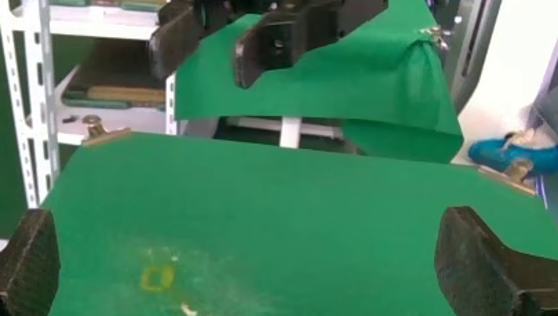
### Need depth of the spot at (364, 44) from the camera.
About 1.48 m.

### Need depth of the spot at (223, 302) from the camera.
About 0.58 m.

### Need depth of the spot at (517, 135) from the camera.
About 2.23 m.

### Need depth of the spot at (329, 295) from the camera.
About 0.61 m.

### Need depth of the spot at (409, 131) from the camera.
About 1.53 m.

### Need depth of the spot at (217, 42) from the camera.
About 1.45 m.

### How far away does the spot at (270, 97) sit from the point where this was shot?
About 1.52 m.

